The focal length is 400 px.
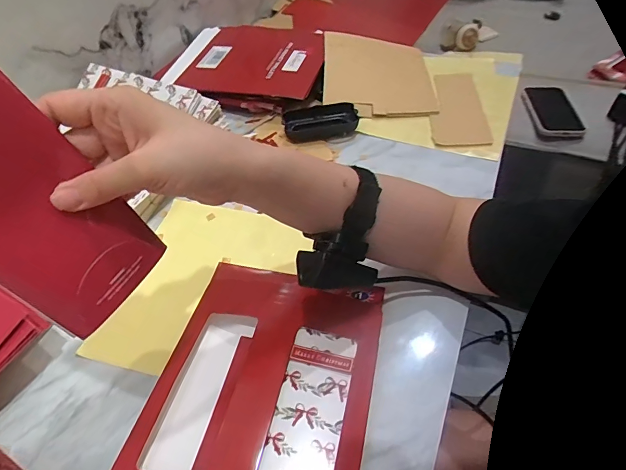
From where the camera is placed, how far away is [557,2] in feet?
4.350

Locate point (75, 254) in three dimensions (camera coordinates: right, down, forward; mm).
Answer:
(-155, 13, 261)

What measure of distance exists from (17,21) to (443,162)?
57.8 cm

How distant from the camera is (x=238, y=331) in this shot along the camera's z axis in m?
0.411

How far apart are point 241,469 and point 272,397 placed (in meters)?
0.064

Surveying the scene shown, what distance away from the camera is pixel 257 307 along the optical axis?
1.362ft

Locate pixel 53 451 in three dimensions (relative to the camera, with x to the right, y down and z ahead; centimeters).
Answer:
(-23.2, 19.4, 35.9)

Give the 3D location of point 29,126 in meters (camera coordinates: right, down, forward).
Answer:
(-0.167, -0.063, 0.235)

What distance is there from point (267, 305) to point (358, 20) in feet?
3.144

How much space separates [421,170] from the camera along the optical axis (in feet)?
1.808

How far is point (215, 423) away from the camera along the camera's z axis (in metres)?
0.363

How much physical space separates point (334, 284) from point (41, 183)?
0.211 meters

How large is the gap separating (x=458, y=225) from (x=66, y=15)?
1.925 ft

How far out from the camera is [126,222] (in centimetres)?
27.9

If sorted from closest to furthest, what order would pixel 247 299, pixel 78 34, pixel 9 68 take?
pixel 247 299, pixel 9 68, pixel 78 34

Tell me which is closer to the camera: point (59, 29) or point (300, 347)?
point (300, 347)

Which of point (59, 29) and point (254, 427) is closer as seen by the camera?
point (254, 427)

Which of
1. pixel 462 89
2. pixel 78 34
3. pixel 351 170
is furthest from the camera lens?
pixel 462 89

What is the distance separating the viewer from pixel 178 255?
0.456 m

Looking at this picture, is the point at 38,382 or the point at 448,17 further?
the point at 448,17

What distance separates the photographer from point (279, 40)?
818 millimetres

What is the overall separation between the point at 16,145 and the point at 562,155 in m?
0.720

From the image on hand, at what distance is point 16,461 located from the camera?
0.355 metres
